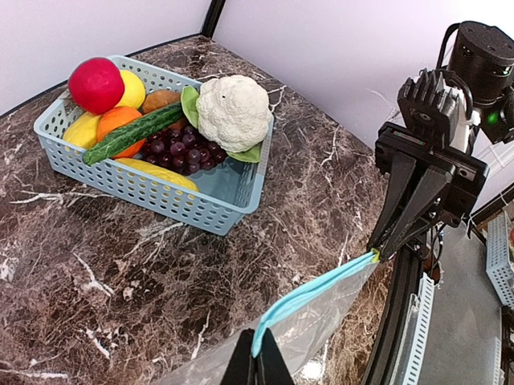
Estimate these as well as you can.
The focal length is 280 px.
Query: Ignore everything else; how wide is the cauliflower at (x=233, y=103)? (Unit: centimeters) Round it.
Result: 10 cm
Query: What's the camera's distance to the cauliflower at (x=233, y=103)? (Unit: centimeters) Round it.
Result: 34 cm
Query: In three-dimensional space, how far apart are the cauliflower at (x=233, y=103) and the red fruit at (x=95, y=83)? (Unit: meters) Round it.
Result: 0.18 m
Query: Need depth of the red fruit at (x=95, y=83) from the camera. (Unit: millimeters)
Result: 280 mm
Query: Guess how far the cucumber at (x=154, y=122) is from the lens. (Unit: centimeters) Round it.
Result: 33 cm
